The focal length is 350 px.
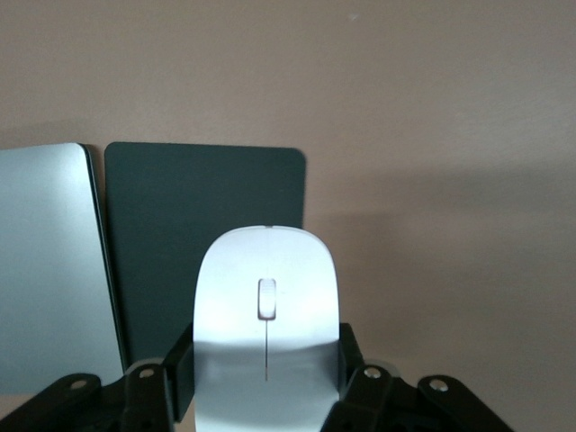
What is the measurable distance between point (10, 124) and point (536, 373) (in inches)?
18.41

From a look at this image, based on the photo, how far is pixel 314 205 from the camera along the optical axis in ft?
0.884

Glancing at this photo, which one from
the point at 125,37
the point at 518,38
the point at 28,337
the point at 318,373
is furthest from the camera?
the point at 28,337

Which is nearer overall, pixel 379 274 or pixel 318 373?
pixel 318 373

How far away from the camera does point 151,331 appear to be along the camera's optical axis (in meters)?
0.296

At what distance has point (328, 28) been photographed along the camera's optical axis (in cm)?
25.0

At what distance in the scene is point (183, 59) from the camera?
0.262 meters

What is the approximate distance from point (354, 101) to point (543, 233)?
0.563 ft

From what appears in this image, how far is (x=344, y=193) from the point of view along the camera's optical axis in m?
0.266

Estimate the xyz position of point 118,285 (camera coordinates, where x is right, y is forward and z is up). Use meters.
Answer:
(-0.146, 0.293, -0.056)

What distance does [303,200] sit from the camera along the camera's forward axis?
26.8 centimetres

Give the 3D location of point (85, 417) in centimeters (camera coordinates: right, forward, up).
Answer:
(-6.0, 10.0, -5.7)

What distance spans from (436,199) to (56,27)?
320mm

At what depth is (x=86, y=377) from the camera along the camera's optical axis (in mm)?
109

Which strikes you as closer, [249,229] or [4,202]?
[249,229]

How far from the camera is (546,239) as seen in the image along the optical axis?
0.846 feet

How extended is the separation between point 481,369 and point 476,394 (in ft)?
0.073

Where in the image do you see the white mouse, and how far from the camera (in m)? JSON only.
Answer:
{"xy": [266, 305], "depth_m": 0.135}
